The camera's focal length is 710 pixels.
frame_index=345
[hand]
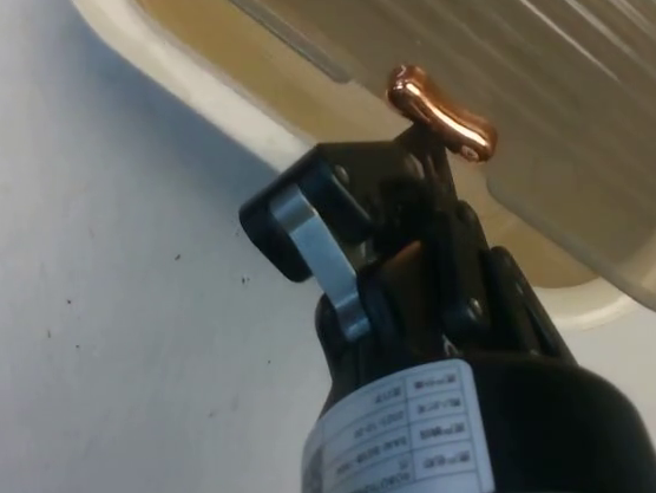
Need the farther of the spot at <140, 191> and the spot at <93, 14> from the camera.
The spot at <140, 191>
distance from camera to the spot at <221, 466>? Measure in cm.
49.1 cm
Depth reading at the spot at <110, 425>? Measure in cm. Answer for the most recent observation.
47.2 cm
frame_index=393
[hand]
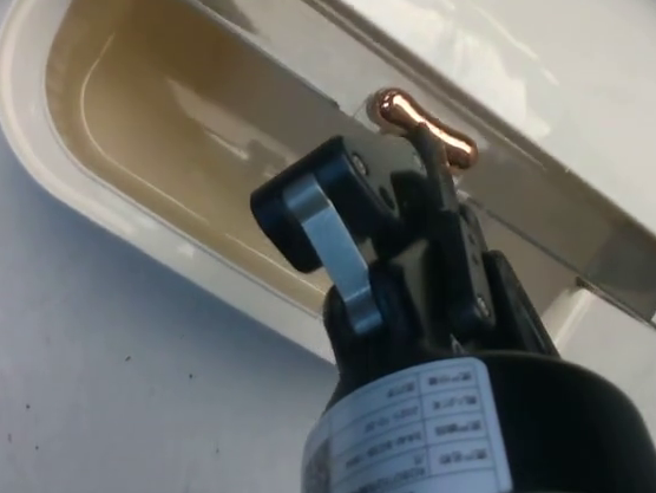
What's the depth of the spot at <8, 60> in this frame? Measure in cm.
34.2 cm
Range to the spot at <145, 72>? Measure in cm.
48.3 cm
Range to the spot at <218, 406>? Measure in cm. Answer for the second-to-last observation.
48.2 cm
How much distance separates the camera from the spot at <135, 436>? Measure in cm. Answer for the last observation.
50.7 cm
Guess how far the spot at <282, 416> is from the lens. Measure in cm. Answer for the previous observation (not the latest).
49.2 cm
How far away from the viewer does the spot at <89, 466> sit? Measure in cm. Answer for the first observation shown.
47.5 cm
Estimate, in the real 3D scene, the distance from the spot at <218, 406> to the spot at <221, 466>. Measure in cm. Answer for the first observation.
4.4 cm
